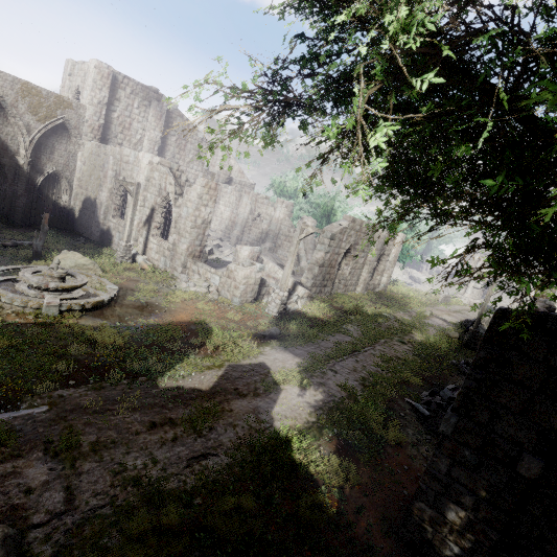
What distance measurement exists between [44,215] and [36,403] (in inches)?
479

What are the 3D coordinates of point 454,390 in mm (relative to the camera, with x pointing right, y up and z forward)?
(6794, -4325, 12744)

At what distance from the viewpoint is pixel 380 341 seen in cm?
1694

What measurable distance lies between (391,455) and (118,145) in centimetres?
3100

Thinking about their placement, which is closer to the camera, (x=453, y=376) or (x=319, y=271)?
(x=453, y=376)

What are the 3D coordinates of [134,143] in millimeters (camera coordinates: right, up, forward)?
(-12778, 11972, 30069)

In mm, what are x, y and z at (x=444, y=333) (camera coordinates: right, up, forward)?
(11010, -3675, 21828)

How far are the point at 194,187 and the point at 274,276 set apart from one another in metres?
7.43

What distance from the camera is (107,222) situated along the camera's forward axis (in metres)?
25.0

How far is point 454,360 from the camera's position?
651 inches

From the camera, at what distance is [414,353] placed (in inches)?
643

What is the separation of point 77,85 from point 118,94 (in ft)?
11.7

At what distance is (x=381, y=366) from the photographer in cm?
1347

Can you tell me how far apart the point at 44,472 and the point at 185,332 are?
6657 millimetres

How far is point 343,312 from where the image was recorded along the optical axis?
20688 mm

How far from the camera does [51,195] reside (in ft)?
87.8

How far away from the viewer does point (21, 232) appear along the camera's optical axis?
73.9 feet

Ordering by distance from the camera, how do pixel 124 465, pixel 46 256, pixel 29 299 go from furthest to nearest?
pixel 46 256, pixel 29 299, pixel 124 465

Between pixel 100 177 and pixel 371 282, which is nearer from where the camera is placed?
pixel 100 177

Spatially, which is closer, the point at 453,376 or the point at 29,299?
the point at 29,299

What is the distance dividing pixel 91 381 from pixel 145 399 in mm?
1438

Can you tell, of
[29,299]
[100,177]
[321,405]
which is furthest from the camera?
[100,177]

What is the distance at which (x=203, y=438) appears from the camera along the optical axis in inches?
287
